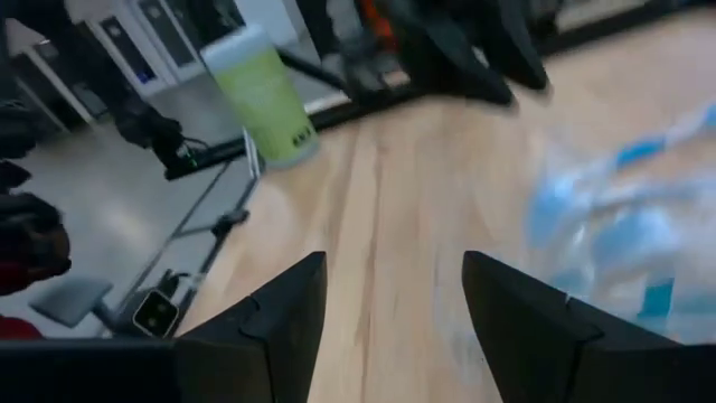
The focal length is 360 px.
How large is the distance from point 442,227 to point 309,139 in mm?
334

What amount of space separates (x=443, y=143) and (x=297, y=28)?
17.612 ft

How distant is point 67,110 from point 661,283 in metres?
6.458

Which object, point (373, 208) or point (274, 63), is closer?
point (373, 208)

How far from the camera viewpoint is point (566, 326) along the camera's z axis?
61 mm

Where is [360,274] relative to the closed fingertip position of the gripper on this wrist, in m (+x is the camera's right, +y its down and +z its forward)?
(-0.009, 0.053, 0.248)

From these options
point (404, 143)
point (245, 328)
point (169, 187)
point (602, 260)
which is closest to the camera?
point (245, 328)

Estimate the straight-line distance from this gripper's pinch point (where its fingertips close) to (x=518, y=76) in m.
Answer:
0.194

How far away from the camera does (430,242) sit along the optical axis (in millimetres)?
357

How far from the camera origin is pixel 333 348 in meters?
0.302

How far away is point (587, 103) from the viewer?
436mm

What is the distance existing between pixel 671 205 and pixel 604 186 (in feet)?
0.169

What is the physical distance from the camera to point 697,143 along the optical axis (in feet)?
1.062

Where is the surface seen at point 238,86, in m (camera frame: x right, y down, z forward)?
(-0.182, -0.174, 0.540)

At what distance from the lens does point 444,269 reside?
0.324 meters

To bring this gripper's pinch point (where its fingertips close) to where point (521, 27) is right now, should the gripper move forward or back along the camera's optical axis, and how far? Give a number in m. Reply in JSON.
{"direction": "forward", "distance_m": 0.128}

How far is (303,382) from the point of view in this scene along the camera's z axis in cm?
8.1

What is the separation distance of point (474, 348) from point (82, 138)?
251.85 inches

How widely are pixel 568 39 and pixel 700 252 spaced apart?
1.449 ft

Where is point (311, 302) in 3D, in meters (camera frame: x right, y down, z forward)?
(-0.011, 0.023, 0.083)

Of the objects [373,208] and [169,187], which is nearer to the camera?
[373,208]

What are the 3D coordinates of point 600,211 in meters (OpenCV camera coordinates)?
(0.207, 0.007, 0.308)

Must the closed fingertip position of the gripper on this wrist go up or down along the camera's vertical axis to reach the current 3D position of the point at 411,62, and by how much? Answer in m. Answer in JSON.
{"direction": "up", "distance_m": 0.118}

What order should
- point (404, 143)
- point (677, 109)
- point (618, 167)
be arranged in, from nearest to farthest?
point (618, 167), point (677, 109), point (404, 143)

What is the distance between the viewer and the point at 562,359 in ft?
0.202

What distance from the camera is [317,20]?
3.927 m
